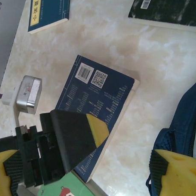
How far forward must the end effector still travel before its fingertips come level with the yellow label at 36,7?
The gripper's remaining advance to be level with the yellow label at 36,7 is 15.9 in.
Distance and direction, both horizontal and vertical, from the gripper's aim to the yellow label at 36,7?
Before approaching the yellow label at 36,7, the arm must first move 4.7 in to the left and 3.4 in up.
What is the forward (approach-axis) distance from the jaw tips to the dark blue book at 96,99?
Counting only the direction the gripper points, the dark blue book at 96,99 is ahead of the jaw tips by 7.1 in.
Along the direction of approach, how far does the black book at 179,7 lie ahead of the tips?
The axial distance from the jaws to the black book at 179,7 is 6.9 in.
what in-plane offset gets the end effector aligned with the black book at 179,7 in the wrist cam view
The end effector points straight at the black book at 179,7 after shifting 4.8 in to the right and 3.2 in up.
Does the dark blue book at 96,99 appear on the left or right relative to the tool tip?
Relative to the end effector, the dark blue book at 96,99 falls on the right.
